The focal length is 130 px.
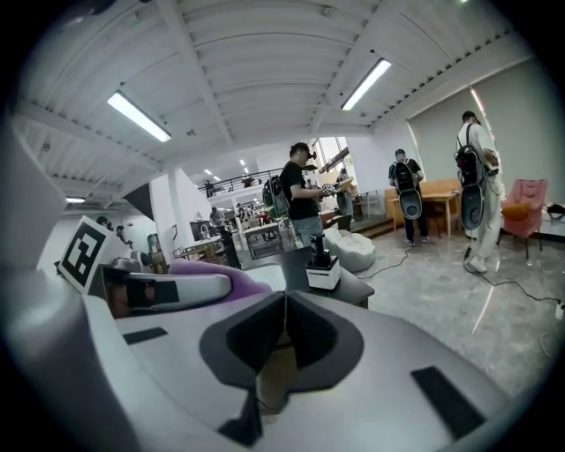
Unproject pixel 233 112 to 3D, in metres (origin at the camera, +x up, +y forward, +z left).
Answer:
(1.975, 1.809, 0.903)

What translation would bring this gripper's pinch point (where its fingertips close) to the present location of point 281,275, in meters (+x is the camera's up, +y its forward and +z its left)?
(-0.125, 0.361, 0.010)

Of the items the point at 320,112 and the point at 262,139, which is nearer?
the point at 320,112

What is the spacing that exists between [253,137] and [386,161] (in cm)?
356.1

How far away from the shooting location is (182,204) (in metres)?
2.638

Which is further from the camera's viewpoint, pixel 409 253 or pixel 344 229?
pixel 344 229

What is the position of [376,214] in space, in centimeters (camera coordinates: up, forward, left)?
(38.8, 364.4, -278.4)

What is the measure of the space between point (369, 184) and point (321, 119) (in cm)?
255.0

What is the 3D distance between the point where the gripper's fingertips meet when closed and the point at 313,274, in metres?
0.231

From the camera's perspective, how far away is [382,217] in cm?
319.9

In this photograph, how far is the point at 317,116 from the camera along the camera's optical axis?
2359 millimetres

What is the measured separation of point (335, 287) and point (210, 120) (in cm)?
300.0

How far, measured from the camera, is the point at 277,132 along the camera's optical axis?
2.766m

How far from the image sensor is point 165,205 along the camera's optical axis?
2975mm

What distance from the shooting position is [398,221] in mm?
2616

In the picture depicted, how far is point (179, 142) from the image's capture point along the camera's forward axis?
6.795ft

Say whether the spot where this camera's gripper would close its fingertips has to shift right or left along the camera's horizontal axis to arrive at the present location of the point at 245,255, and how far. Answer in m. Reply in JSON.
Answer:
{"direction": "left", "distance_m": 0.937}

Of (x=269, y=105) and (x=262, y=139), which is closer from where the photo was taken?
(x=269, y=105)

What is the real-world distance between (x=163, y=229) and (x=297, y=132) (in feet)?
14.013

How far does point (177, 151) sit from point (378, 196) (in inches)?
211.65

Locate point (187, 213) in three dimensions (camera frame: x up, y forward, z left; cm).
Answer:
(33.1, 284.2, 240.4)

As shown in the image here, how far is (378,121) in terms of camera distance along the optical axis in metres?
2.693

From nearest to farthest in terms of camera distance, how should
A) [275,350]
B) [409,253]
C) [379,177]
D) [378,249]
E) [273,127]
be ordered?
[275,350] → [409,253] → [378,249] → [273,127] → [379,177]

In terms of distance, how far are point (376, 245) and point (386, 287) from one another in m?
1.255

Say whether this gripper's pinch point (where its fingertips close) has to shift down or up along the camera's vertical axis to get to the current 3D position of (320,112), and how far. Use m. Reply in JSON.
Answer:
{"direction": "up", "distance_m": 2.387}

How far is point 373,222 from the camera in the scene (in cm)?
303.6

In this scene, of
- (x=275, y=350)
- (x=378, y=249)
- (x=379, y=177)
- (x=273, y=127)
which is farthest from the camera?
(x=379, y=177)
